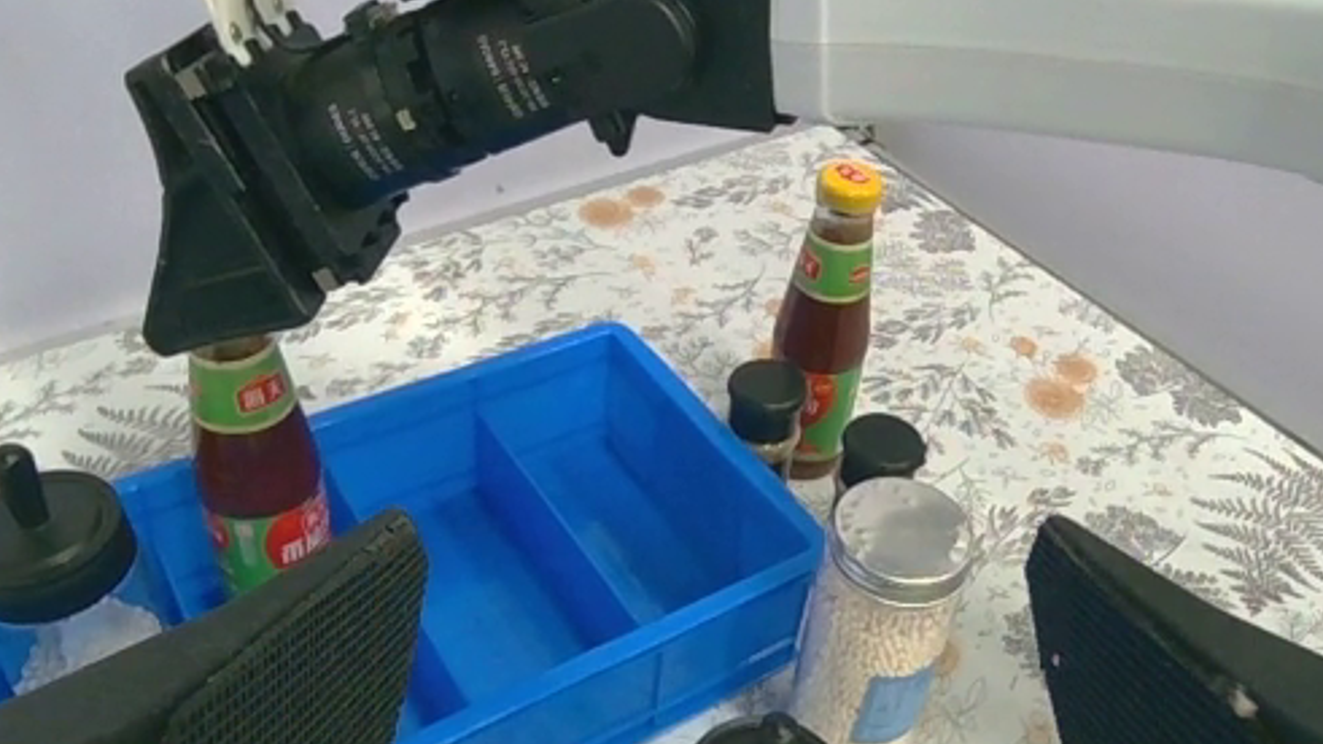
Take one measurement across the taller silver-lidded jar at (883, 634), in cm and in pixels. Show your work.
Physical size ≈ 5.7 cm
Endpoints: (808, 608), (941, 654)
Size in pixels = √((941 - 808)² + (654 - 608)²) = 141 px
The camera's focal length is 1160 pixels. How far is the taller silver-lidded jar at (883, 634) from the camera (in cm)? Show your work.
Depth = focal length · physical size / size in pixels = 1160 · 5.7 / 141 = 46.9 cm
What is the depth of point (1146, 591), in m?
0.113
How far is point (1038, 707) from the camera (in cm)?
58.2
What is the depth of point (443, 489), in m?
0.626
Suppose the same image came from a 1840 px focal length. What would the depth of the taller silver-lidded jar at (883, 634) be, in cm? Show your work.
Depth = focal length · physical size / size in pixels = 1840 · 5.7 / 141 = 74.4 cm
